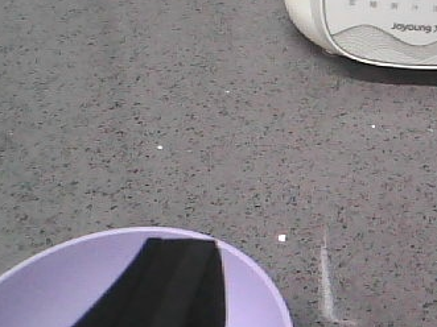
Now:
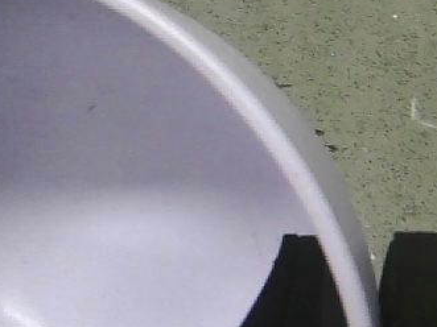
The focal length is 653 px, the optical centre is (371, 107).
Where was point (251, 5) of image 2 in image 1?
[52, 240]
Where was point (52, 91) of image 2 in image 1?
out of view
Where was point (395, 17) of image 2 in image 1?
[282, 240]
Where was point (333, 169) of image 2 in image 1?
moved
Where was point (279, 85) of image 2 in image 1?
out of view
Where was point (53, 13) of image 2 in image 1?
out of view
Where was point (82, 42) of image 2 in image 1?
out of view
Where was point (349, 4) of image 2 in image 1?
[211, 223]
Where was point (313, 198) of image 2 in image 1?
moved
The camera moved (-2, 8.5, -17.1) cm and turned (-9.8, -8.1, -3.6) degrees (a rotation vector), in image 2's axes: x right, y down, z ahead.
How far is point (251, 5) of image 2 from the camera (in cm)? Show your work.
In image 1: (52, 240)
Lens distortion: small
Corrected for the turn = (52, 240) rotated by (9.8, 8.1, 3.6) degrees = (160, 106)
Shift in y = 106 − 5 = 101 px
Pixels from centre = 106 − 107 = -1 px
Depth = (focal length × move down − pixels from centre × move ahead) / shift = (653 × 8.5 − (-1) × (-17.1)) / 101 = (5550.5 − 17.1) / 101 = 5533.4 / 101 = 54.8 cm
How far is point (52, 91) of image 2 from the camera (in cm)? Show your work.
In image 1: out of view, so can't triangulate
Depth by eye ≈ 14.7 cm
